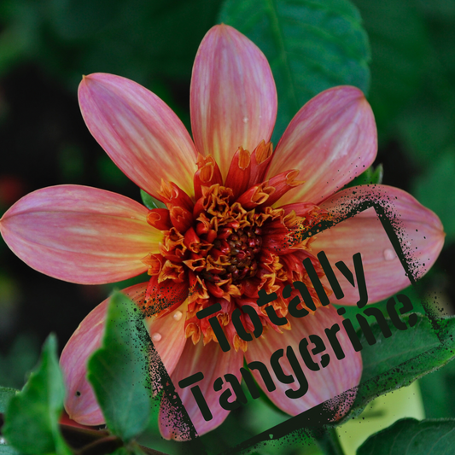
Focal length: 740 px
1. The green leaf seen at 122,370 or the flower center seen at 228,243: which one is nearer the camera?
green leaf
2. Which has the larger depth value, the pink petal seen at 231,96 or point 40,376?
pink petal seen at 231,96
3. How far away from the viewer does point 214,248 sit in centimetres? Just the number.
15.4
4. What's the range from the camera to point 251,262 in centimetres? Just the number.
15.6
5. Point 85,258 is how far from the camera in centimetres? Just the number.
14.5
